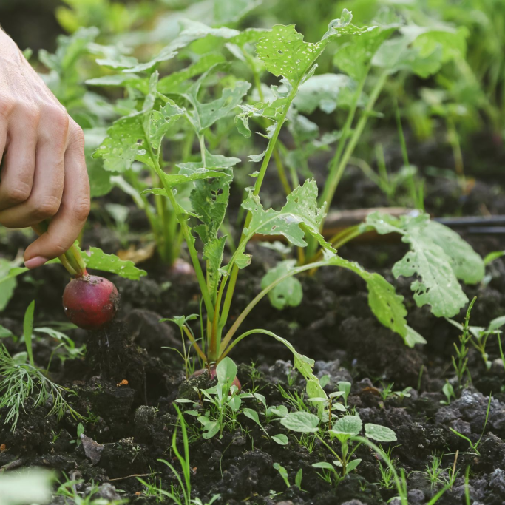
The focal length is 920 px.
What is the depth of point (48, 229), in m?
0.51
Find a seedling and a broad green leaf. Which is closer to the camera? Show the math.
Seedling: pixel (341, 435), depth ≈ 47.1 cm
Broad green leaf: pixel (182, 42), depth ≈ 61.1 cm
Comparison: 47.1 < 61.1
Answer: seedling
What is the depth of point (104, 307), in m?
0.54
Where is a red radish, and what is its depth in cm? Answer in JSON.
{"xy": [90, 302], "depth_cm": 53.5}
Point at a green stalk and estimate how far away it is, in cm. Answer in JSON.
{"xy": [185, 232], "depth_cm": 53.2}
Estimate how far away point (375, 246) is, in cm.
73.4
